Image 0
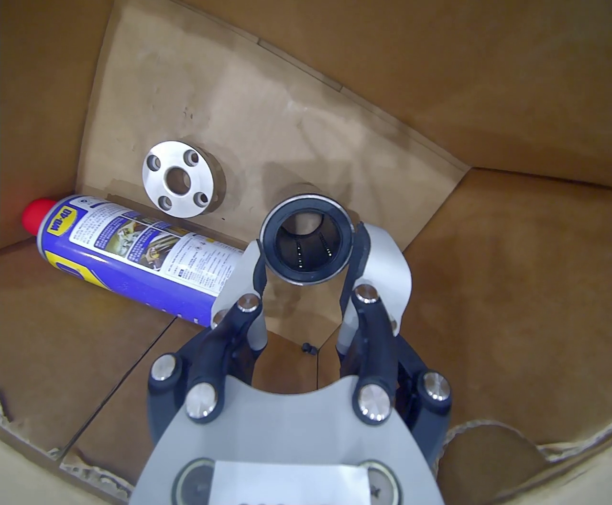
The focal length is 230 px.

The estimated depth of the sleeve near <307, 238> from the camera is 170 millimeters.
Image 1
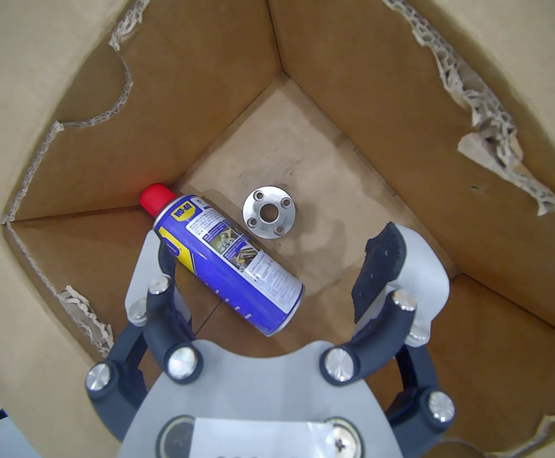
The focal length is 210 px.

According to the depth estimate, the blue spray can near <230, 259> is 192 millimeters from the camera.
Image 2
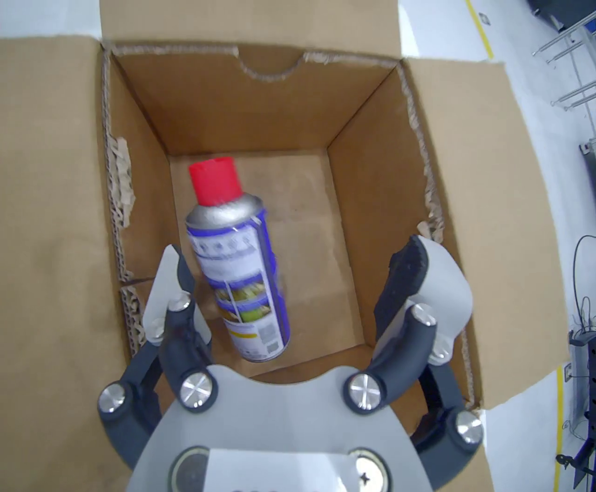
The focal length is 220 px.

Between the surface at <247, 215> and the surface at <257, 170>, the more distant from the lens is the surface at <257, 170>.
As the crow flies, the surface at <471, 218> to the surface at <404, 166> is 71 millimeters.
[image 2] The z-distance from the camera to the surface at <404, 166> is 197 millimeters.
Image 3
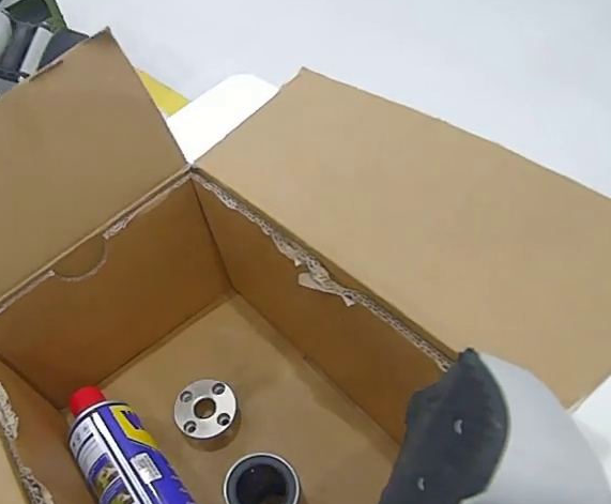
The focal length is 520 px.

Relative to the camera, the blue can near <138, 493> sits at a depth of 330 millimeters.
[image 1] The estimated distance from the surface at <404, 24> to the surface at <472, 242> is 155 millimeters.
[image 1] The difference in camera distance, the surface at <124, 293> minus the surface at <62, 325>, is 40 millimeters.
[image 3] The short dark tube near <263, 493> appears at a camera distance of 352 millimeters.
